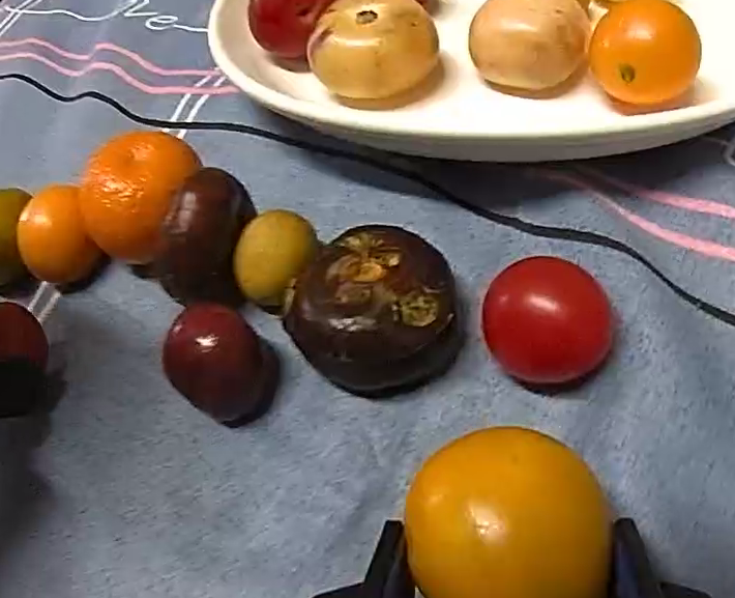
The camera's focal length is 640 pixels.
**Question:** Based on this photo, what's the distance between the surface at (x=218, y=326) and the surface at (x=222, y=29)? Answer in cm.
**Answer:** It comes to 14.0cm.

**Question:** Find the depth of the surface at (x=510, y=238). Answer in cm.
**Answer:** Depth: 17.8cm.

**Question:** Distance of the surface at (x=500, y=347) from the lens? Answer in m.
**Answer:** Depth: 0.145m.

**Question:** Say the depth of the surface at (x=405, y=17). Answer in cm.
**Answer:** I'd say 20.4cm.

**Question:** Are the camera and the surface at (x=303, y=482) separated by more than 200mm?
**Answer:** No

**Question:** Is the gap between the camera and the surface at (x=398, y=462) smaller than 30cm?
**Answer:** Yes

